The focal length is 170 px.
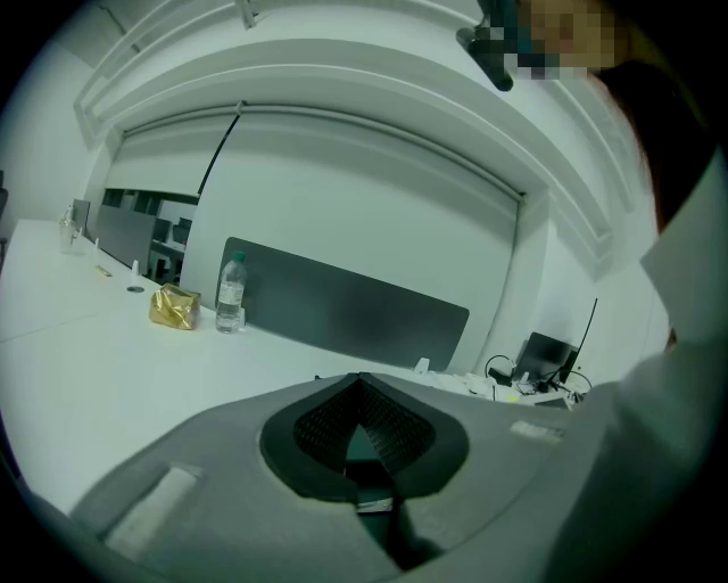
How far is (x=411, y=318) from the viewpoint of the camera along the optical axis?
50.9 cm

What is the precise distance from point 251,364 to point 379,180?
0.848m

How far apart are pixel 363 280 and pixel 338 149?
69.1cm

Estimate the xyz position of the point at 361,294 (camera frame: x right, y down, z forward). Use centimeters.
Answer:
(-0.1, 1.5, 48.9)

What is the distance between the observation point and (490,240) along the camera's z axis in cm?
78.8

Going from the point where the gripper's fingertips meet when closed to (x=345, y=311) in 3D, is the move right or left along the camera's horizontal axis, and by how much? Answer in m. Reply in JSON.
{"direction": "left", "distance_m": 0.055}

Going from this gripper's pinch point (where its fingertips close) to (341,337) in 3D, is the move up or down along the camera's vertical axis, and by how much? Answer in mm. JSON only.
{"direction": "down", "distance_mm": 93}

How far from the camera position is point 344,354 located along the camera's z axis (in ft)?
1.691

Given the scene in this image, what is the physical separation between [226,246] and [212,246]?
0.426 metres

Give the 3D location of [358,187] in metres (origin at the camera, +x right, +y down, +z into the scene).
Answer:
(-0.012, -0.465, 0.716)

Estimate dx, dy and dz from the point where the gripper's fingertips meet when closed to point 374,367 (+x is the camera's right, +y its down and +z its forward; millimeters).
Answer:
(33, 187, 388)

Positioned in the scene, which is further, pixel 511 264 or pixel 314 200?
pixel 511 264

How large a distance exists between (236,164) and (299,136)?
1.189 ft

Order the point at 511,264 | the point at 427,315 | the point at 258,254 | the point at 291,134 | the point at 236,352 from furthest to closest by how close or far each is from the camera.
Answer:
the point at 511,264, the point at 291,134, the point at 427,315, the point at 258,254, the point at 236,352

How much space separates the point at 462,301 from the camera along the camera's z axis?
80.6 cm

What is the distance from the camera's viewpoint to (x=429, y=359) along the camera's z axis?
0.534 m

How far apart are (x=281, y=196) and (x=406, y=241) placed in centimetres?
61.6

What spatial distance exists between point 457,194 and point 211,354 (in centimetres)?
114.2

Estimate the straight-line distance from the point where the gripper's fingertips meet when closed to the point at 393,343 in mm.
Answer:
432

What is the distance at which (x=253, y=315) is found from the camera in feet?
1.565

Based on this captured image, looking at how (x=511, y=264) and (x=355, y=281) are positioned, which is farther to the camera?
(x=511, y=264)

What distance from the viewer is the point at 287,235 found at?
0.713 metres

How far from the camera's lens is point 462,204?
0.758m

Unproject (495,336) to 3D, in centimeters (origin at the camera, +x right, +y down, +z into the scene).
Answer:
(74.7, 26.5, 79.7)

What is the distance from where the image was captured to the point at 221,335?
14.93 inches

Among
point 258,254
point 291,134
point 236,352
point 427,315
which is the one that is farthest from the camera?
point 291,134

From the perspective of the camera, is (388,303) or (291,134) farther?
(291,134)
